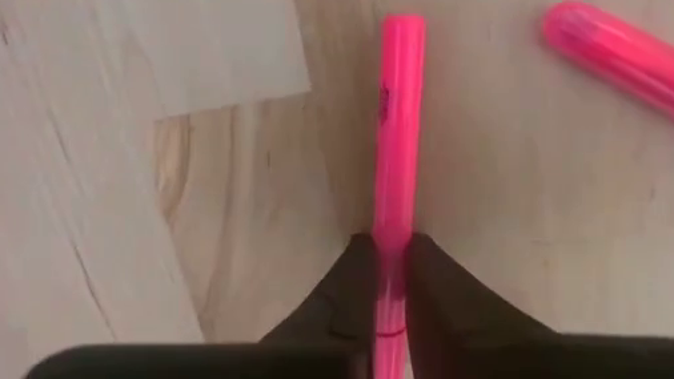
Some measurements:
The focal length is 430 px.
distance from camera to the point at (636, 169): 97 mm
est. distance the point at (36, 3) to the pink marker near (397, 138): 91 mm
depth reading for the pink marker near (397, 138): 95 mm
the point at (8, 309) z-depth: 131 mm
depth of the point at (36, 3): 101 mm
the point at (11, 108) depth value: 110 mm
camera depth of the point at (227, 301): 121 mm
